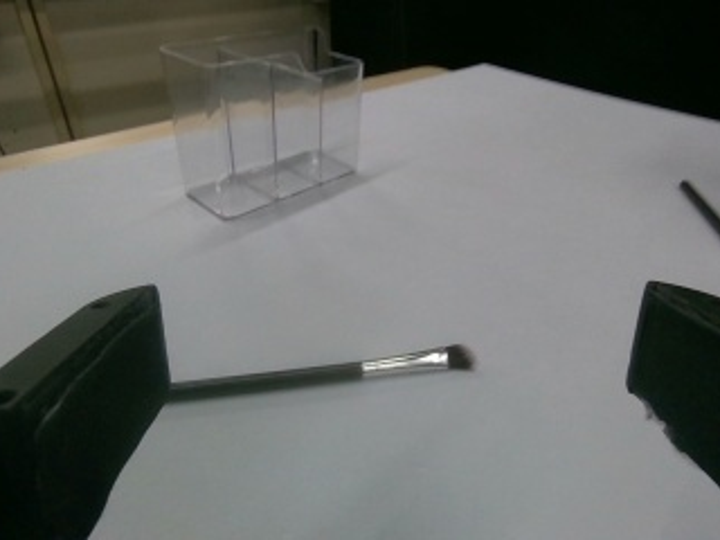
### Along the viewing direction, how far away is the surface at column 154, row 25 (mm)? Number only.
1384

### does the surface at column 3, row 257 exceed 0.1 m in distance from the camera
Yes.

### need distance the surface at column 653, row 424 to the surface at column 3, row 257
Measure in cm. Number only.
35.1

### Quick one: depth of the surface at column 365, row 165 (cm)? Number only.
40.9

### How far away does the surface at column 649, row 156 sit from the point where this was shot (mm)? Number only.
449

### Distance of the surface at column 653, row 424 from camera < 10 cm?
No.

